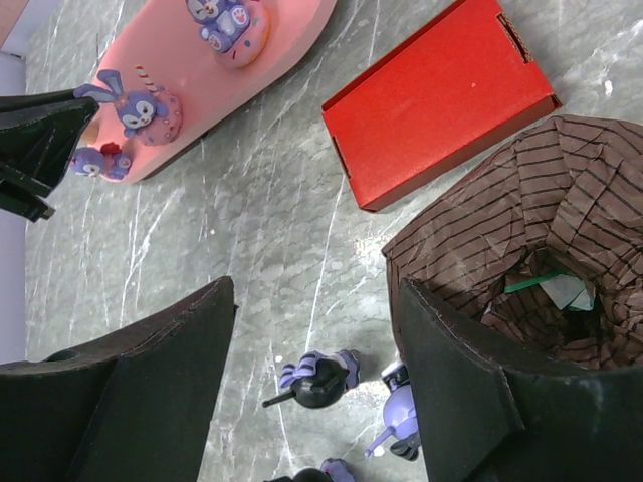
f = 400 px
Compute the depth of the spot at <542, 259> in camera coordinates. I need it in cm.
13.4

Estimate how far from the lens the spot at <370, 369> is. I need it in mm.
282

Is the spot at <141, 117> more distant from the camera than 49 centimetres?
No.

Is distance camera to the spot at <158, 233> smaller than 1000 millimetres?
Yes.

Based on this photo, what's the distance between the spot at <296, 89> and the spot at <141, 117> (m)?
0.141

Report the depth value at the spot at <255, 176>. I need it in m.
0.360

